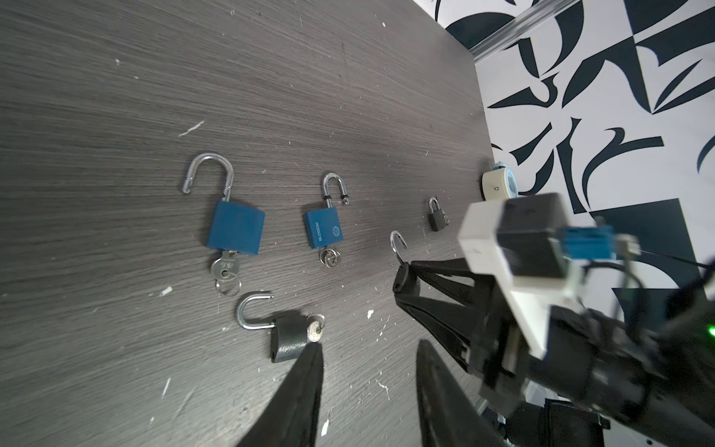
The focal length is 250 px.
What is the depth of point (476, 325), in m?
0.172
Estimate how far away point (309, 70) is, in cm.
29.6
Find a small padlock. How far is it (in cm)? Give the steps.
Pixel: (321, 221)
Edges: (320, 247), (332, 172)
Apparent size = sqrt((332 - 320)^2 + (247 - 172)^2) = 76 px
Actual size ≈ 8.2 cm
Depth = focal length * actual size / apparent size = 250 * 8.2 / 76 = 27.0 cm
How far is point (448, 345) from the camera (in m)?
0.205
